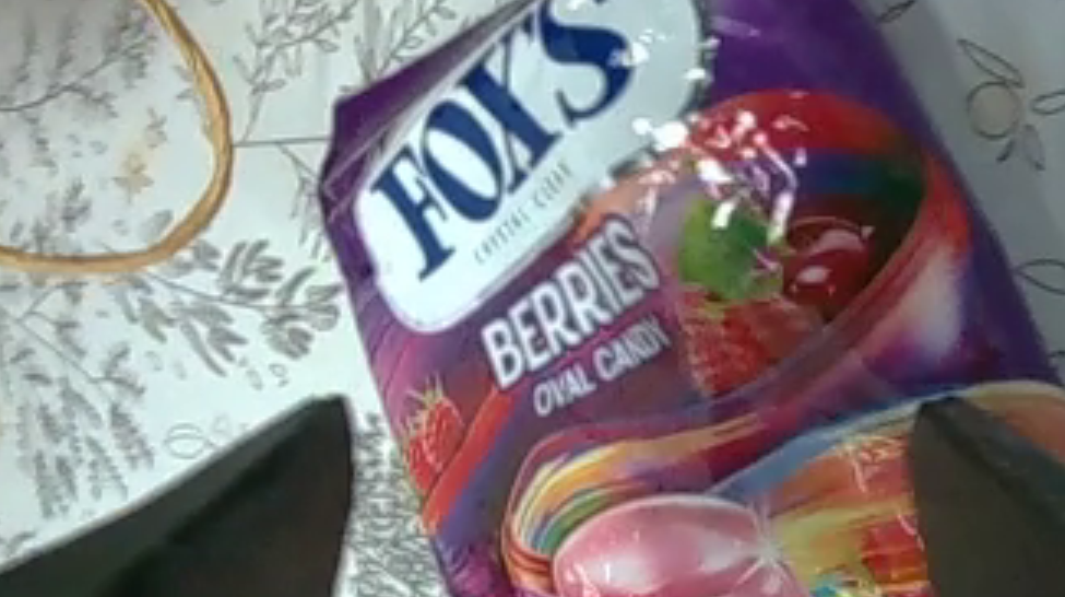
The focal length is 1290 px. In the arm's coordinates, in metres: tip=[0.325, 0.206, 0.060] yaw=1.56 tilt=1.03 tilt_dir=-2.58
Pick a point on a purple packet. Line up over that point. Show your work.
Purple packet: pixel (679, 221)
Spot straight below the gripper: (759, 401)
Error right in the picture ≈ -0.010 m
Error up in the picture ≈ 0.023 m
Picture right, in the arm's axes = (cos(yaw), sin(yaw)) = (cos(1.56), sin(1.56)) = (0.011, 1.000)
Picture up, in the arm's axes = (-sin(yaw), cos(yaw)) = (-1.000, 0.011)
Move = error right × picture right + error up × picture up = -0.010 × (0.011, 1.000) + 0.023 × (-1.000, 0.011) = (-0.023, -0.010) m
Goal = tip + move = (0.325, 0.206) + (-0.023, -0.010) = (0.302, 0.196) m
Length of the move = √((-0.023)² + (-0.010)²) = 0.025 m
Lined up already (within 0.02 m)? 0.025 ≥ 0.02, so no
